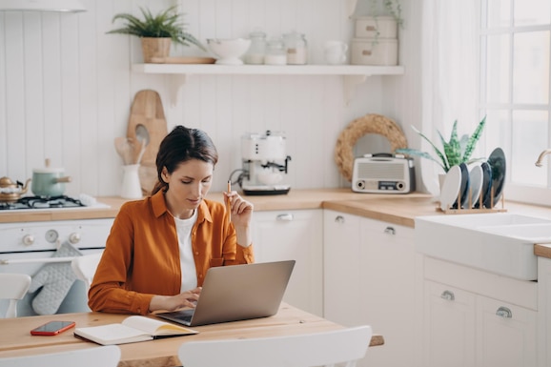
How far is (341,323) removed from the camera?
14.3 feet

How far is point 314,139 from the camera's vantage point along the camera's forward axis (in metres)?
5.02

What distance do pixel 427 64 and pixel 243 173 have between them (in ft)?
3.53

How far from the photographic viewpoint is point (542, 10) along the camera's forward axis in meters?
4.12

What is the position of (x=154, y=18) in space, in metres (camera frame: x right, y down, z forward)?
(-0.61, -0.83, 4.60)

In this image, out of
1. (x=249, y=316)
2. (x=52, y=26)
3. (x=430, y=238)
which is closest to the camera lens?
(x=249, y=316)

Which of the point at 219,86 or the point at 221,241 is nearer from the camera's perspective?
the point at 221,241

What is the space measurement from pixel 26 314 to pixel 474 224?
195 centimetres

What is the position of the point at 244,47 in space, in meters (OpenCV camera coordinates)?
(-0.15, -0.68, 4.54)

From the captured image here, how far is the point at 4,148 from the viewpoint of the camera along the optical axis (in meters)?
4.40

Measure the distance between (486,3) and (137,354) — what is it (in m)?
2.95

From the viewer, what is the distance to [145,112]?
461cm

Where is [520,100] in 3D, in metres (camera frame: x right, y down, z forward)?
(1.15, -0.39, 4.30)

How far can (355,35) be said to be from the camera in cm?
499

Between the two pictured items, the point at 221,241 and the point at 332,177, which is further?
the point at 332,177

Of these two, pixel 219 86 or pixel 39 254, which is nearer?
pixel 39 254

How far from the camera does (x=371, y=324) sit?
163 inches

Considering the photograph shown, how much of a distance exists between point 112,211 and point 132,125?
2.18ft

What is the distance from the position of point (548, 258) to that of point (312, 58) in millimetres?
2339

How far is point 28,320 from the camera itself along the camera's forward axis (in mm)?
2523

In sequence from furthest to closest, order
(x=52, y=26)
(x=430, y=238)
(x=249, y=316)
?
(x=52, y=26) → (x=430, y=238) → (x=249, y=316)

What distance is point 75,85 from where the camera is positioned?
4.52m

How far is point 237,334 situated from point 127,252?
0.57 meters
